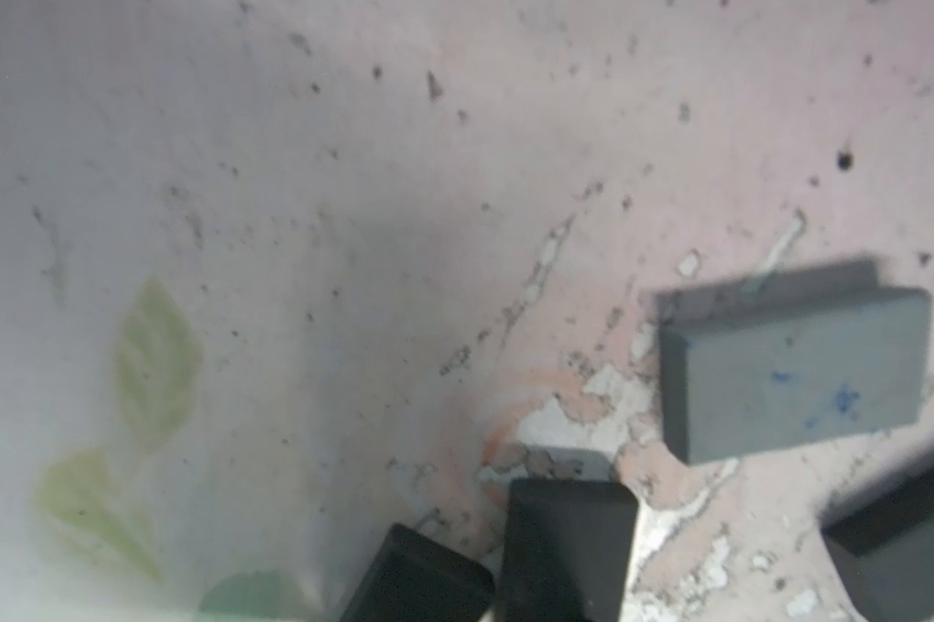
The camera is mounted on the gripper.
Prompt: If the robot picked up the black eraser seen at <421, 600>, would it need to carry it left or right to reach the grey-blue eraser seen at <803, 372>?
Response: right

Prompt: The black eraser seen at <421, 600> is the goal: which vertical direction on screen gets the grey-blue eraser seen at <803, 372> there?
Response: down

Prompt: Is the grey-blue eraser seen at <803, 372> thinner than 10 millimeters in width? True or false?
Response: false

